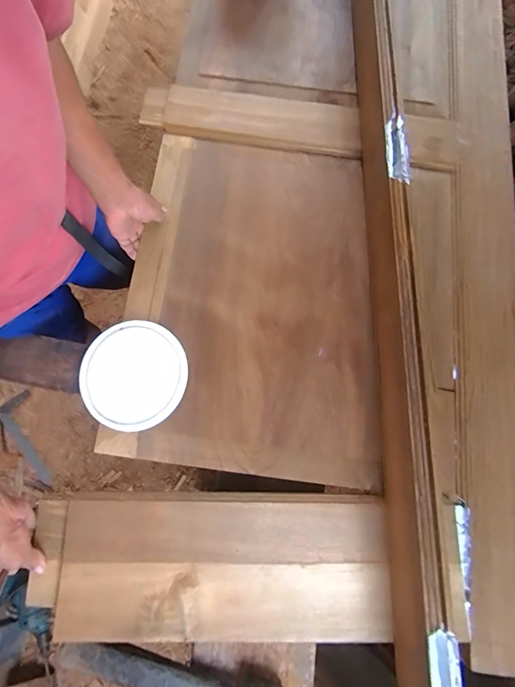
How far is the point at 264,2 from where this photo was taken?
2.456 feet

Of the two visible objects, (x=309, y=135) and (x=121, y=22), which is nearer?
(x=309, y=135)

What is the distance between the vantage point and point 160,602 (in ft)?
1.734

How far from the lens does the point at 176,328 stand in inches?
23.75

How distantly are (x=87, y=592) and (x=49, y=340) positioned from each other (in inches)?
15.16

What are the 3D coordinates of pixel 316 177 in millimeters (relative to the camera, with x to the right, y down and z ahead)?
(113, -319, 688)

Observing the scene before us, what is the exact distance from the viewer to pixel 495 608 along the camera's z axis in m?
0.565

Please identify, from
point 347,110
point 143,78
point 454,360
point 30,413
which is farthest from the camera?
point 143,78

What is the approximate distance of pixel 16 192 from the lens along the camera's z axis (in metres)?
0.297

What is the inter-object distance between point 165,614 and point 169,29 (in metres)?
2.046

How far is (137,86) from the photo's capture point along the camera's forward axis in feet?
4.726

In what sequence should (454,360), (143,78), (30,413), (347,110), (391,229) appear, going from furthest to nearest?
(143,78)
(30,413)
(347,110)
(454,360)
(391,229)

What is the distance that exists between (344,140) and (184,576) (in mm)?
809

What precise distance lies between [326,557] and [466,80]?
0.941 metres

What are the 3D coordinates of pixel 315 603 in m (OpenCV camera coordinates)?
(0.081, 0.369, 0.541)

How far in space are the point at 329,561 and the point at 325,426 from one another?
191mm

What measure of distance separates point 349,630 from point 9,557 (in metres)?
0.475

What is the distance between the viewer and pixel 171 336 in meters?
0.596

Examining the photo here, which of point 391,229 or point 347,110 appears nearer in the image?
point 391,229

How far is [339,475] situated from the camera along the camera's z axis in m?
0.582

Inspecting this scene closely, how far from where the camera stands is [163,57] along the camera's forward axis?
4.893 ft

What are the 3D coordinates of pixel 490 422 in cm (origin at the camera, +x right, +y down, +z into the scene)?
(38.3, 12.8, 62.4)

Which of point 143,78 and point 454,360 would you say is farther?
point 143,78
